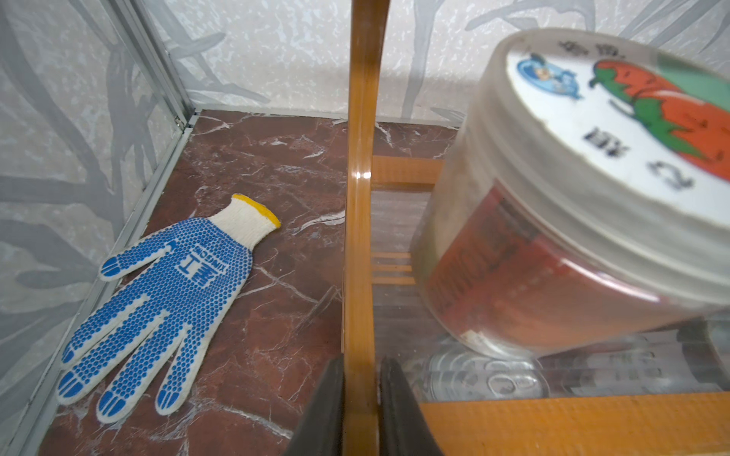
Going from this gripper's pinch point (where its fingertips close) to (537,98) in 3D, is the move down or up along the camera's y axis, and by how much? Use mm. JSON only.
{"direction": "up", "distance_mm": 80}

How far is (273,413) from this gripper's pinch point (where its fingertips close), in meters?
0.180

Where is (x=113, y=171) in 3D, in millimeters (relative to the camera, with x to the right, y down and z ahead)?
(-323, -66, 330)

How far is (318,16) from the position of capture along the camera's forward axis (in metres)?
0.352

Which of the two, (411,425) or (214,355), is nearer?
(411,425)

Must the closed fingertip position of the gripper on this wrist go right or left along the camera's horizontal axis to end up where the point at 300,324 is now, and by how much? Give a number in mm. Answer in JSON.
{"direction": "left", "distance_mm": 64}

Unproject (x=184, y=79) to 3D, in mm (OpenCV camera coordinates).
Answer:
(-287, -221, 409)

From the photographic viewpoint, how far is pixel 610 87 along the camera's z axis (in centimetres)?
6.6

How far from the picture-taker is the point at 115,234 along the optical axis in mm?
336

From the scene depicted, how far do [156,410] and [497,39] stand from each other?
0.578 meters

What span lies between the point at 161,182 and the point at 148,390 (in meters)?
0.247

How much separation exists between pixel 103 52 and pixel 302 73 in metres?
0.242

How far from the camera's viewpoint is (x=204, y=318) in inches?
9.84

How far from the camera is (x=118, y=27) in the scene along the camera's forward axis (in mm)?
323

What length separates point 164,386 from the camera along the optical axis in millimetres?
220

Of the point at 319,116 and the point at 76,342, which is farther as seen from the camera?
the point at 319,116

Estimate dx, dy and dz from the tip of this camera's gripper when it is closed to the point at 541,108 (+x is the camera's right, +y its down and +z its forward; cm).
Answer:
(4.2, -7.7, -3.4)

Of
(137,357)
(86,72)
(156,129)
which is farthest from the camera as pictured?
(156,129)

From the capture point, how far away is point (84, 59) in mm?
290

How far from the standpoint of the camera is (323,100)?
44.6 cm

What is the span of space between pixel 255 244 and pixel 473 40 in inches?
16.20

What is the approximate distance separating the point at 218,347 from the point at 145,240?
0.144 metres

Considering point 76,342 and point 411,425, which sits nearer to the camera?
point 411,425

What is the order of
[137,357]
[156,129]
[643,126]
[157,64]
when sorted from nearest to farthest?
[643,126]
[137,357]
[157,64]
[156,129]

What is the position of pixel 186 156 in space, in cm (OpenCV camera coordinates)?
(-24.7, -9.1, 35.7)

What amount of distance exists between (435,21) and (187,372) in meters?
0.490

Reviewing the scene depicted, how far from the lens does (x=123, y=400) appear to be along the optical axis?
212mm
